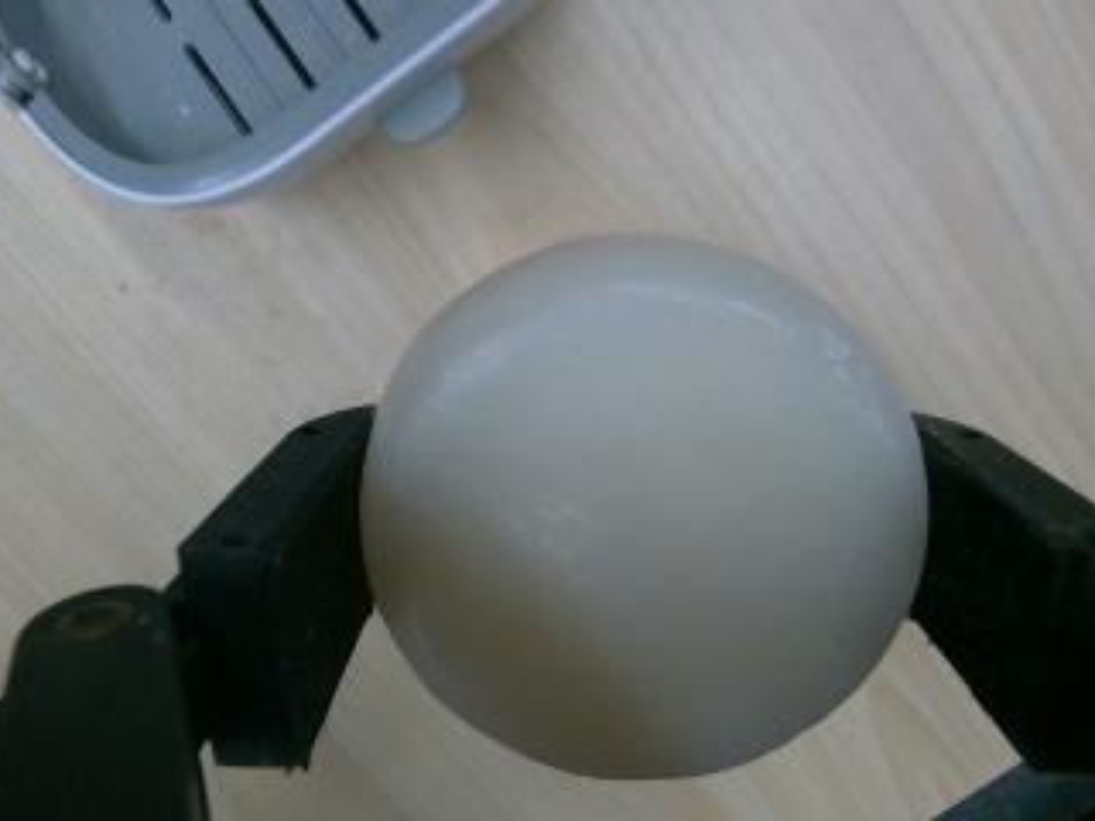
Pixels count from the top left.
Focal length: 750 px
For a two-finger grasp, how wide is the cream-white round soap ball? 6.2 cm
I need to know which is nearer the camera, the grey oval holder or the cream-white round soap ball. The cream-white round soap ball
